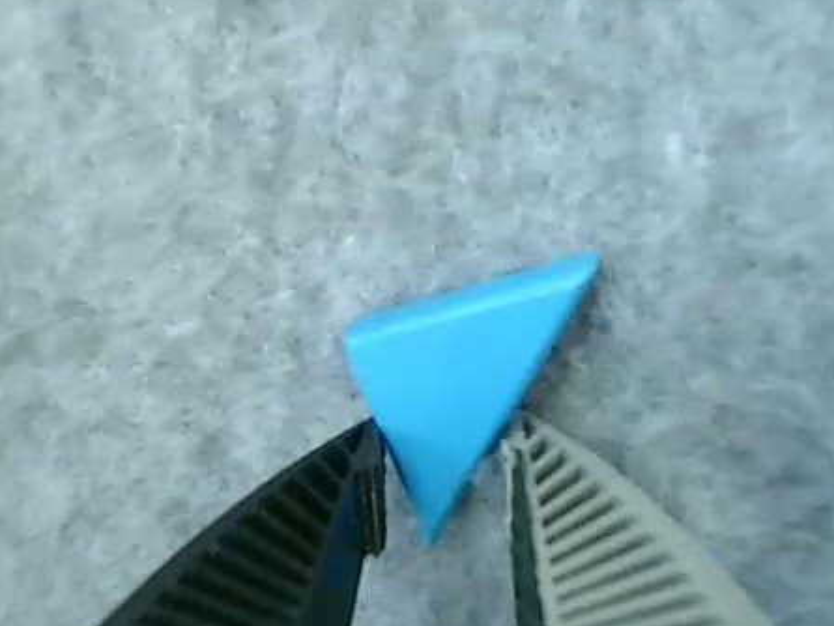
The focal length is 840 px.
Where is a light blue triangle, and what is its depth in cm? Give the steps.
Pixel: (445, 365)
Endpoints: (378, 314), (519, 402)
Size in pixels = sqrt((519 - 378)^2 + (402 - 314)^2) = 166 px
Physical size ≈ 2.2 cm
Depth = focal length * physical size / size in pixels = 840 * 2.2 / 166 = 11.1 cm
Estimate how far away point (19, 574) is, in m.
0.138
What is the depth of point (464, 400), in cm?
10.9
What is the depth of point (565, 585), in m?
0.090
